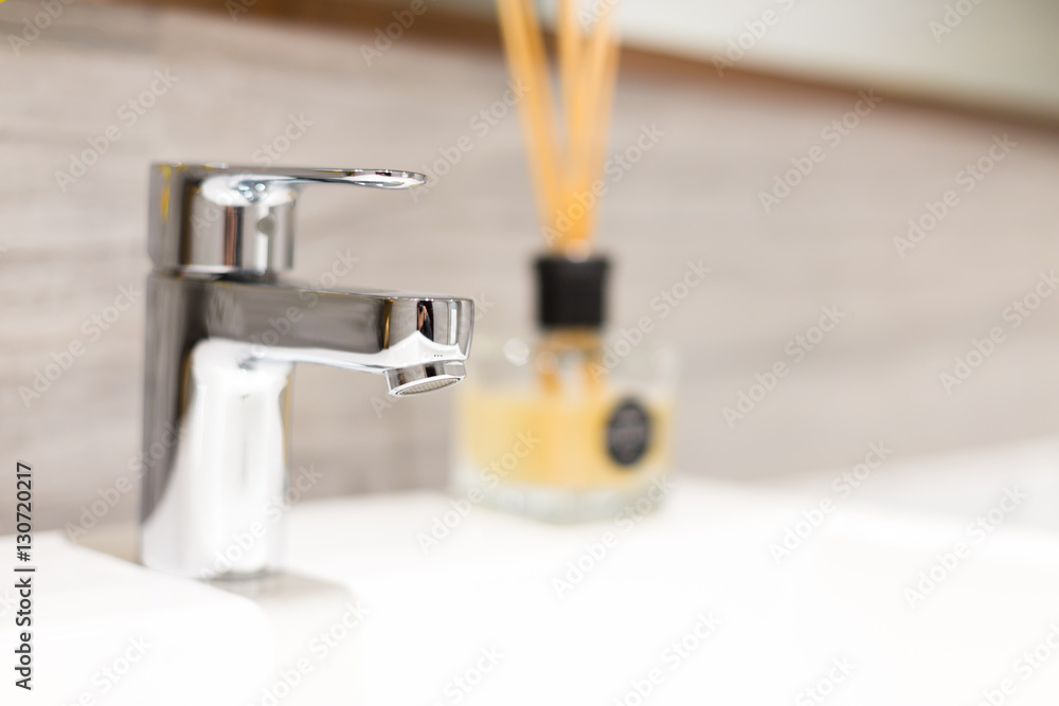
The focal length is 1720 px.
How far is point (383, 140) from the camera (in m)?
0.700
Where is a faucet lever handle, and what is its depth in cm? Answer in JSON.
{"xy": [237, 214], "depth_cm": 55.1}
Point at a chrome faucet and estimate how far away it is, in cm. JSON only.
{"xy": [254, 358], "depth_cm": 55.8}
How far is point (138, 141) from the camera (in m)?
0.628
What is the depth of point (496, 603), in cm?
61.8
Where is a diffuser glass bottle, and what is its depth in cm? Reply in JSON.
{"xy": [567, 411], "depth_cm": 67.0}
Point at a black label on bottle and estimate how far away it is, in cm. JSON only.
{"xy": [628, 433], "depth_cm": 68.1}
